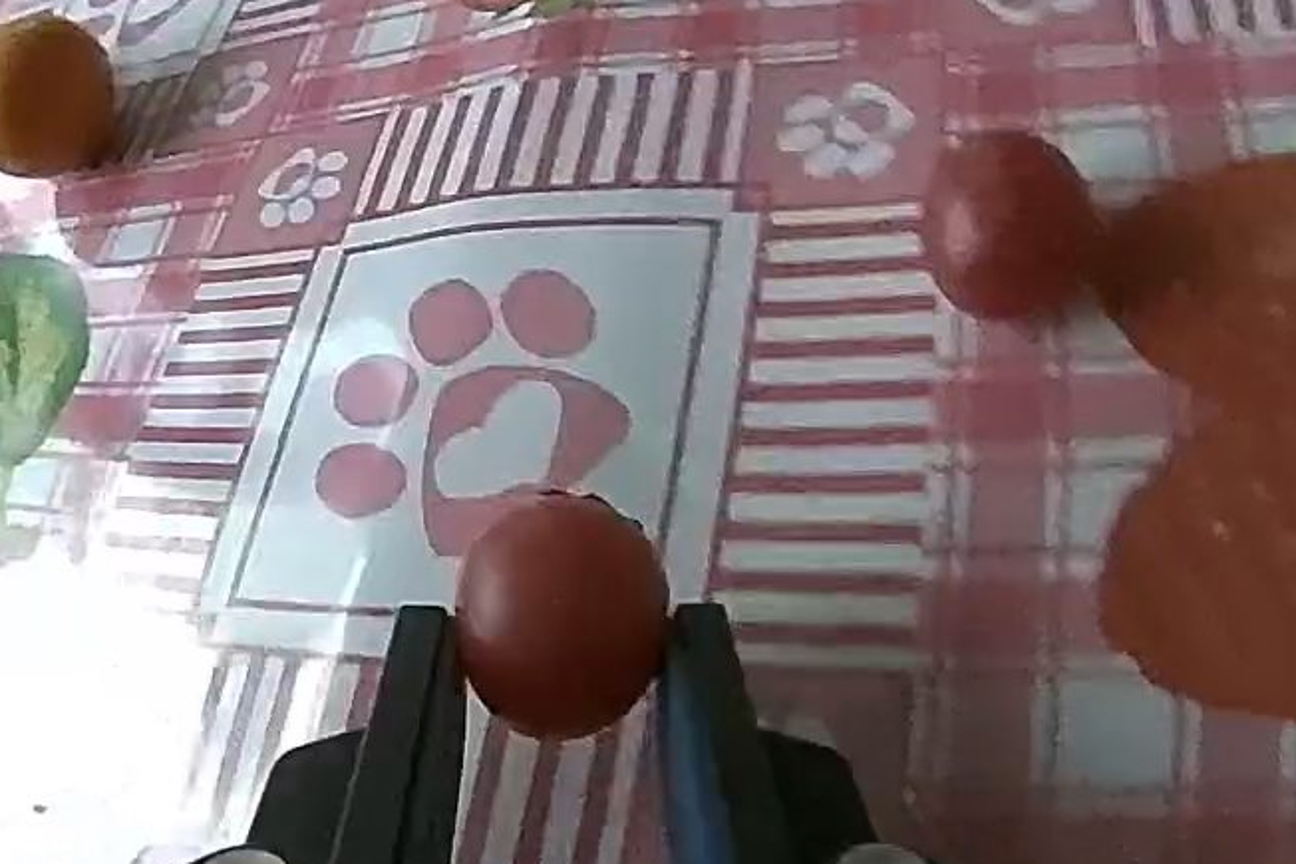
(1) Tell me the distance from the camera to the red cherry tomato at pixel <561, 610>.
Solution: approx. 10.8 cm
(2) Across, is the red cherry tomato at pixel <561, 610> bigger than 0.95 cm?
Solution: yes
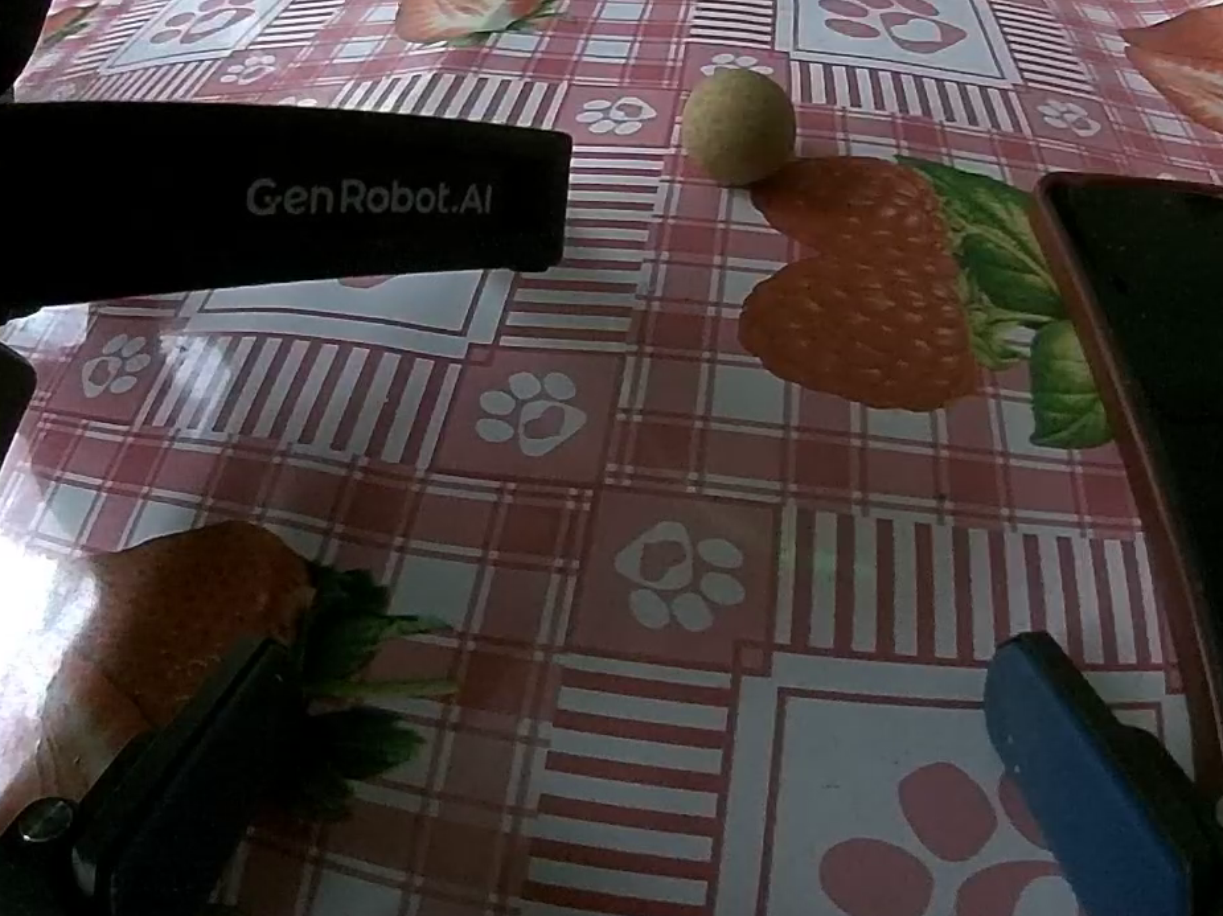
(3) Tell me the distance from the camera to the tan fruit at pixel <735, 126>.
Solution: approx. 16.0 cm
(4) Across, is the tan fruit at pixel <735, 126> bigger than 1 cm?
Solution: yes
